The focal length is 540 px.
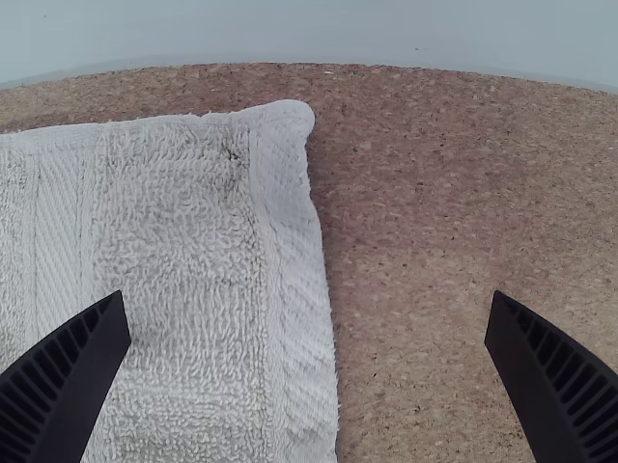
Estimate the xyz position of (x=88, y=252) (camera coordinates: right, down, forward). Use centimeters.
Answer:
(-6.2, 0.2, 13.3)

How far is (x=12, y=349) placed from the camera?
0.131m

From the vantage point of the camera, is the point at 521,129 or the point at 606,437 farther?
the point at 521,129

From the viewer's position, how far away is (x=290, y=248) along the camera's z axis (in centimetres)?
13.2

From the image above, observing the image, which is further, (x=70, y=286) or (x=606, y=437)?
(x=70, y=286)

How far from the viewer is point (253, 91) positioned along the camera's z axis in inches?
5.43

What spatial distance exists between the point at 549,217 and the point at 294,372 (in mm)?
80

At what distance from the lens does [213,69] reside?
13.9 centimetres

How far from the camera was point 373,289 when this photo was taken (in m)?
0.132

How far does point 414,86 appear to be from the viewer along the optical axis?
137 millimetres

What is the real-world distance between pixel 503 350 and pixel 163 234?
0.294 ft

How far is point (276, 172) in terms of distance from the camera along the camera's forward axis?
0.435 feet

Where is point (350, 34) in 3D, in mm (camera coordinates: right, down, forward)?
(10, -60, 141)

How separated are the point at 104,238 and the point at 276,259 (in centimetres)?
4.7

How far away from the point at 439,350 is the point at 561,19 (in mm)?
113

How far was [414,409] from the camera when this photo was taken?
0.422 feet

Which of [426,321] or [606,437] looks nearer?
[606,437]

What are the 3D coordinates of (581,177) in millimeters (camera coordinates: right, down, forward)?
(76, -19, 134)

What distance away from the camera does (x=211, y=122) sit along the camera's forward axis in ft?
0.445

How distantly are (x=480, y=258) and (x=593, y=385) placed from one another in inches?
2.06

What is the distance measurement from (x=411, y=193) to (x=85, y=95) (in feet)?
0.324
